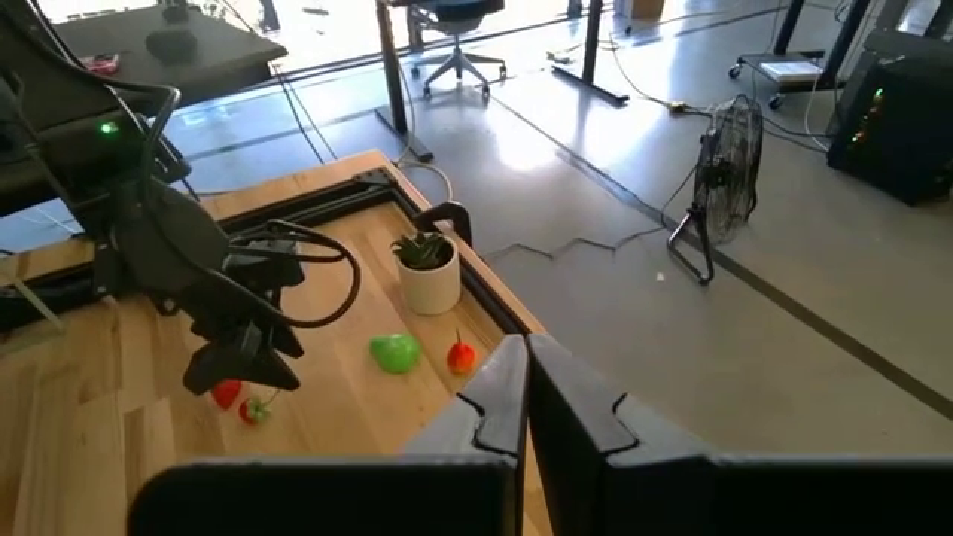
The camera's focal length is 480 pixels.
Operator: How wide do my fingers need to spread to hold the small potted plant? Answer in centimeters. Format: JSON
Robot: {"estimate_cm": 7.3}
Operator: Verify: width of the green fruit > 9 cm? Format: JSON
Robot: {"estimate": false}
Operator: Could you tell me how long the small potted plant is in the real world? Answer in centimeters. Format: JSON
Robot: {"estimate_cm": 10.4}
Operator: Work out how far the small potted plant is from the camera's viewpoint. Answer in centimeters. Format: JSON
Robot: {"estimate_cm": 58.1}
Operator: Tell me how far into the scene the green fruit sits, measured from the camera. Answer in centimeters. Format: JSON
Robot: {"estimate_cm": 54.5}
